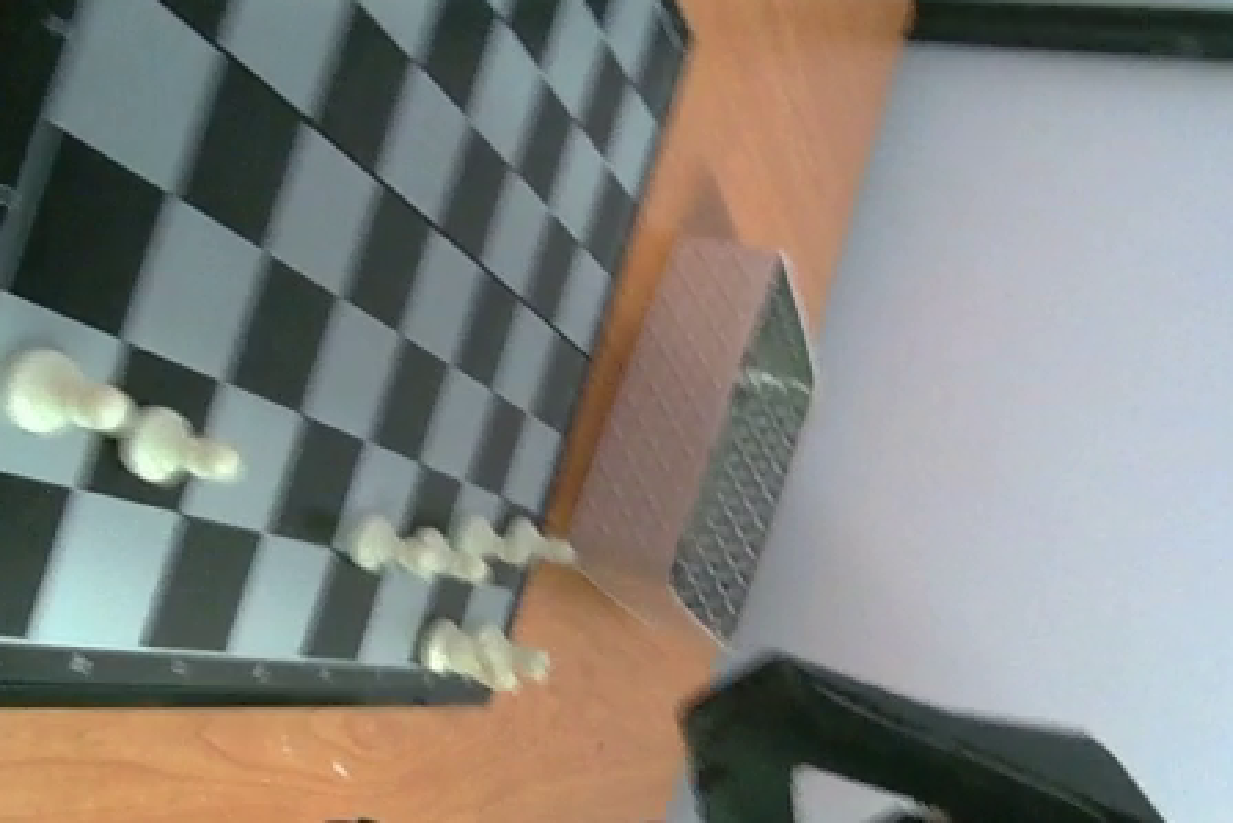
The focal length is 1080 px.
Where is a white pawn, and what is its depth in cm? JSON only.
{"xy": [45, 394], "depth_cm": 19.8}
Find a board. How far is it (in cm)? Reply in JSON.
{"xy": [298, 114], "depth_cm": 24.8}
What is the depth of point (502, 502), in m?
0.389
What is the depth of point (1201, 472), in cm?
74.5
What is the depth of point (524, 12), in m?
0.320
